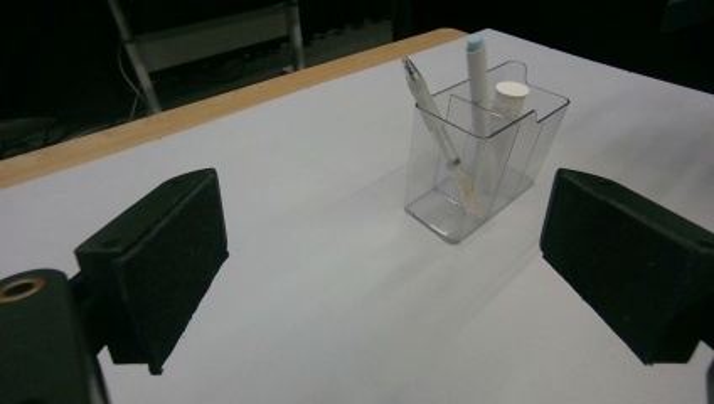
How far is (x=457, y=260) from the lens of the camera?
287mm

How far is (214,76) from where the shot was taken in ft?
6.99

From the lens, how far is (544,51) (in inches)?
23.75

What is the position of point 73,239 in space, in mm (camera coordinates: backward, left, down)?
(-303, 238, 31)

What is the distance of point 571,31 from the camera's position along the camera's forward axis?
0.85 metres

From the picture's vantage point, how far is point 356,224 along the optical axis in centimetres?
31.6

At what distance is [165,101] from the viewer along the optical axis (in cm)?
190.0

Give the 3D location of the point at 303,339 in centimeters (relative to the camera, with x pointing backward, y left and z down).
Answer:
(-23.9, 3.5, 9.0)

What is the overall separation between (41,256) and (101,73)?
171.0 centimetres

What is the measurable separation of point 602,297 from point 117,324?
98mm

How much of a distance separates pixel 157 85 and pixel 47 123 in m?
0.57

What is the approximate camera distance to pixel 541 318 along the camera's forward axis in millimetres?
250

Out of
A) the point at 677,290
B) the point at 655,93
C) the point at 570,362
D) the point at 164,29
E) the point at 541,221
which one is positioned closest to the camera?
the point at 677,290

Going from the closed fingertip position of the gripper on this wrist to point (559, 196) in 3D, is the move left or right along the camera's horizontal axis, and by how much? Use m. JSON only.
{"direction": "right", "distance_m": 0.041}

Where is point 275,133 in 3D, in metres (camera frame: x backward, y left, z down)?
(-0.424, 0.095, -0.079)

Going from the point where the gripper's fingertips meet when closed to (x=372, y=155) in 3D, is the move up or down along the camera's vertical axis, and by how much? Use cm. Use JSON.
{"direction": "up", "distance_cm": 5.2}

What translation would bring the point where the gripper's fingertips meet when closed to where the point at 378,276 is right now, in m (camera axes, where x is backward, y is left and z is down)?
(-0.164, -0.006, 0.054)

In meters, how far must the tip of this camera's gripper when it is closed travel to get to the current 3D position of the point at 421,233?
0.20

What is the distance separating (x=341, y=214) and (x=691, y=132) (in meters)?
0.42

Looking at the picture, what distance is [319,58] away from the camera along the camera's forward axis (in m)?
2.30

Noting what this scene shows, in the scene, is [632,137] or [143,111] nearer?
[632,137]

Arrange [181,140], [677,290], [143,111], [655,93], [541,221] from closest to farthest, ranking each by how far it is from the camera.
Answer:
[677,290] → [541,221] → [181,140] → [655,93] → [143,111]

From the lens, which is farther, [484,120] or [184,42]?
[184,42]

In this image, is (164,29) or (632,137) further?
(164,29)

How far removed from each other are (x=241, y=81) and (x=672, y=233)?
2.24 metres

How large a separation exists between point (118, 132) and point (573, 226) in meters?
0.53

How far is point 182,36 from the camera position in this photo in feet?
5.20
